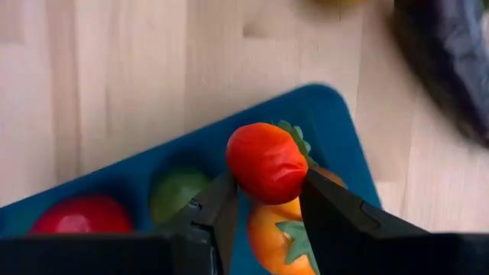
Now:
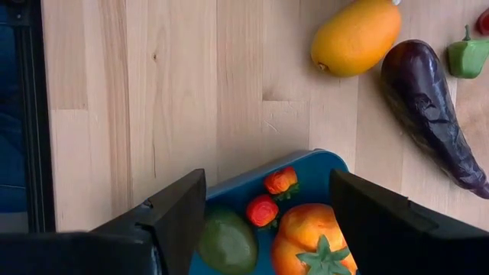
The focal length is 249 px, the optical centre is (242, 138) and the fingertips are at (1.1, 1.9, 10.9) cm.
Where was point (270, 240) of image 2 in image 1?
[249, 208]
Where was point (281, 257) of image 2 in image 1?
[258, 225]
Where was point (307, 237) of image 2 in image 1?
[291, 204]
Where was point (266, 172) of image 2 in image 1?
[244, 109]
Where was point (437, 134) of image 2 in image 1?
[463, 74]
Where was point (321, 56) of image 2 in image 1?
out of view
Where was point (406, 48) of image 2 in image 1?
out of view
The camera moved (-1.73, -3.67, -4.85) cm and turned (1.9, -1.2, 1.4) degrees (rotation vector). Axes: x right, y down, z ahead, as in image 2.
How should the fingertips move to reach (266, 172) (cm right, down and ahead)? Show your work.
Same point in image 1: (244, 109)
Lens distortion: small
Corrected for the turn = (244, 109) rotated by (-1.9, 1.2, -1.4) degrees = (249, 117)
Disparity in y = 117 - 172 = -55 px
Pixels from centre = 117 - 138 = -21 px
Depth = (focal length · move down - pixels from centre · move ahead) / disparity = (249 · (-3.67) - (-21) · (-4.85)) / (-55) = (-913.83 - 101.85) / (-55) = -1015.68 / (-55) = 18.5 cm
Right of the camera = (x - centre x) · depth / focal length = (266 - 242) · 18.5 / 249 = 1.8 cm
Down from the camera = (y - centre y) · depth / focal length = (172 - 138) · 18.5 / 249 = 2.5 cm
From the fingertips = (right, down, depth) - fingertips = (1.8, 2.5, 18.5) - (1.1, 1.9, 10.9) = (0.7, 0.6, 7.6) cm
Between the fingers? no
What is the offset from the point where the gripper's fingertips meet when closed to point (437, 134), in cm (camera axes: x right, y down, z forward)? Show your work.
Same point in image 1: (463, 74)
Lens distortion: small
Corrected for the turn = (463, 74) rotated by (-1.9, 1.2, -1.4) degrees = (469, 76)
Disparity in y = 76 - 134 = -58 px
Pixels from centre = 76 - 138 = -62 px
Depth = (focal length · move down - pixels from centre · move ahead) / disparity = (249 · (-3.67) - (-62) · (-4.85)) / (-58) = (-913.83 - 300.7) / (-58) = -1214.53 / (-58) = 20.9 cm
Right of the camera ≈ 16.6 cm
Down from the camera ≈ -0.4 cm
From the fingertips = (right, down, depth) - fingertips = (16.6, -0.4, 20.9) - (1.1, 1.9, 10.9) = (15.5, -2.3, 10.0) cm
Between the fingers? no
